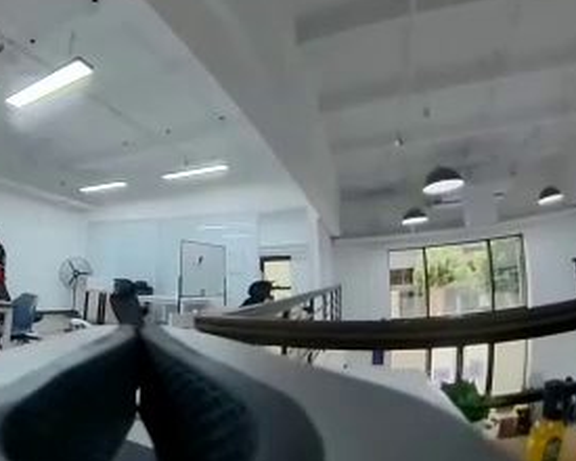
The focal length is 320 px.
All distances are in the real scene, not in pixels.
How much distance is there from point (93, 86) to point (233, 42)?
328.6 centimetres

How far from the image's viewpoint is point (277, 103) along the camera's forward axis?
2162 millimetres

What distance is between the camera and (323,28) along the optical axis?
10.331ft

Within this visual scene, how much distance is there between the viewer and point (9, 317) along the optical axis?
228.0 cm

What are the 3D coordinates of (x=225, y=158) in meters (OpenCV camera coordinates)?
(-1.110, -1.333, 5.803)

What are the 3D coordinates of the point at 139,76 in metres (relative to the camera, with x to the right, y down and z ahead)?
(-1.837, -2.046, 3.539)

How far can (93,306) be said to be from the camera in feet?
18.274

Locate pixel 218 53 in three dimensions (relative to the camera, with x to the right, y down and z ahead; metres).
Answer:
(-0.292, -0.890, 1.441)

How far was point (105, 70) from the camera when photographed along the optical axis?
3.225 metres

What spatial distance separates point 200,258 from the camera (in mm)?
5563

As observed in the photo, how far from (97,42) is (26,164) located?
12.069 ft

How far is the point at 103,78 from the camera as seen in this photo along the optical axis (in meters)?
3.367

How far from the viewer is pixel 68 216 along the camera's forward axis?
553.9cm

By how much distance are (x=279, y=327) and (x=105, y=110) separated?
444.9cm

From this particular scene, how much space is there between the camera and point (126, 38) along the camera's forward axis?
2.844 m
